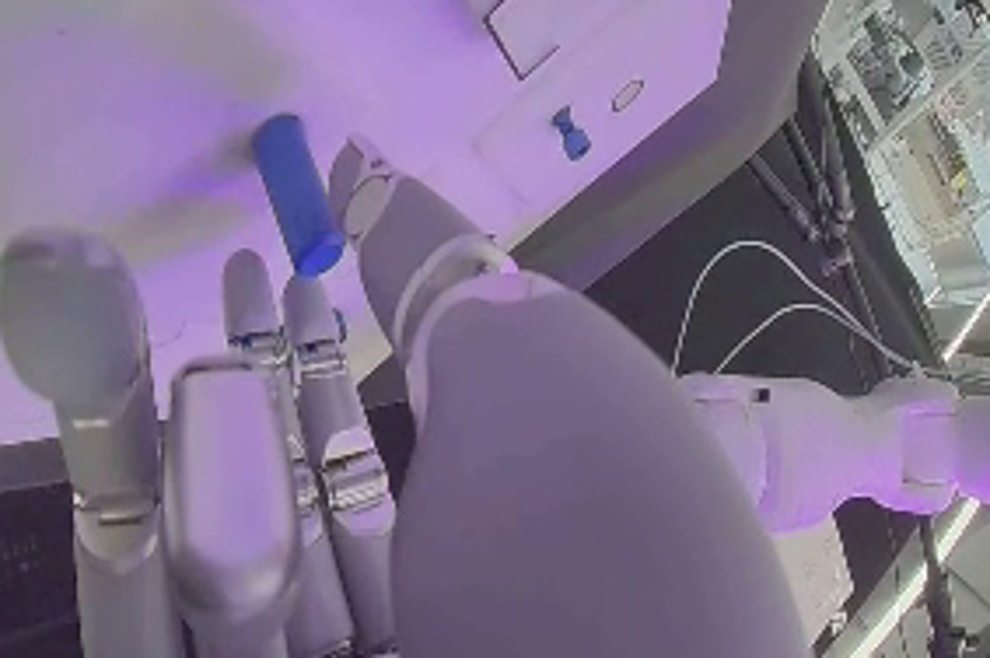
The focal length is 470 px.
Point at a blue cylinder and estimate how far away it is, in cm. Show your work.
Pixel: (285, 159)
Endpoints: (269, 119), (325, 270)
Span in pixels = sqrt((325 - 269)^2 + (270 - 119)^2) = 161 px
Actual span ≈ 4.5 cm
Distance = focal length * actual span / span in pixels = 470 * 4.5 / 161 = 13.1 cm
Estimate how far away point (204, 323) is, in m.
0.212
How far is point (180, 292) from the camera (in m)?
0.182
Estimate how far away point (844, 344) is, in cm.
58.3
